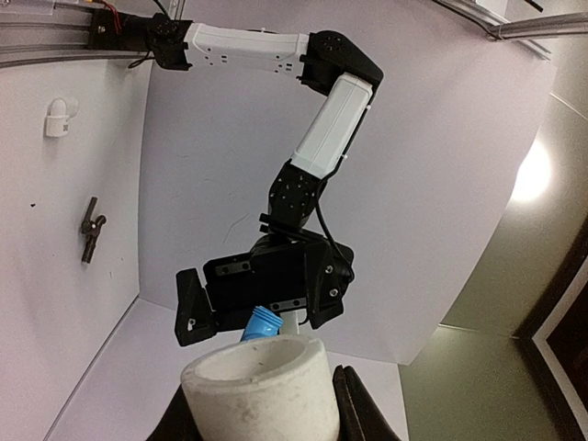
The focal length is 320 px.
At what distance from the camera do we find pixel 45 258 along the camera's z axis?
0.441 m

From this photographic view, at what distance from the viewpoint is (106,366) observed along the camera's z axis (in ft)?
2.350

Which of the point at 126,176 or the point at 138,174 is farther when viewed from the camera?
the point at 138,174

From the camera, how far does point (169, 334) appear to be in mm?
895

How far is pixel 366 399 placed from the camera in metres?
0.073

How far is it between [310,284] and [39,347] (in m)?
0.569

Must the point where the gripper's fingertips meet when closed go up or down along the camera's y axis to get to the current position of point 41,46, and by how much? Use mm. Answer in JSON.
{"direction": "up", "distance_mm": 288}

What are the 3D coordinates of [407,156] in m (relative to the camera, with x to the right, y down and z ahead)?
(0.282, -0.152, 0.697)

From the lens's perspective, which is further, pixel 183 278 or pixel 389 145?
pixel 389 145

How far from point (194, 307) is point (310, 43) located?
396 millimetres

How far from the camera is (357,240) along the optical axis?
80.8 centimetres

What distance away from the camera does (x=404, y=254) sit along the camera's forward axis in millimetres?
814

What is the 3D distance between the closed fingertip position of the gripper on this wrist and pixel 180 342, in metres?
0.140

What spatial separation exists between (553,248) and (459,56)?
1177mm

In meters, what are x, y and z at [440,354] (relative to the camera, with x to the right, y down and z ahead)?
(0.682, 0.591, 1.213)

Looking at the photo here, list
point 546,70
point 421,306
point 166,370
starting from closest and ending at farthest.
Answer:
1. point 546,70
2. point 166,370
3. point 421,306

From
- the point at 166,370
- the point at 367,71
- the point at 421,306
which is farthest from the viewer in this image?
the point at 421,306

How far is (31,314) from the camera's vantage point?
41.4cm

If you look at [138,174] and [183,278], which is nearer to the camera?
[183,278]

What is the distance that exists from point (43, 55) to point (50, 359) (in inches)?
22.02

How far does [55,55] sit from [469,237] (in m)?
0.985

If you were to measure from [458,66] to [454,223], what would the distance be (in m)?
0.399

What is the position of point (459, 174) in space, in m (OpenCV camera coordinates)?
(0.426, -0.117, 0.699)

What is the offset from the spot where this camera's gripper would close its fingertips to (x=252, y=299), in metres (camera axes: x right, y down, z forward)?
(-0.034, 0.020, 0.188)

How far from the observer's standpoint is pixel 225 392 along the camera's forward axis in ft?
0.198

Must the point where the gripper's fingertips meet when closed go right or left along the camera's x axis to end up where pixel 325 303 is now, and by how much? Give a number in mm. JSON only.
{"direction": "right", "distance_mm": 29}

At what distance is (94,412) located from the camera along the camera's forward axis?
0.588 meters
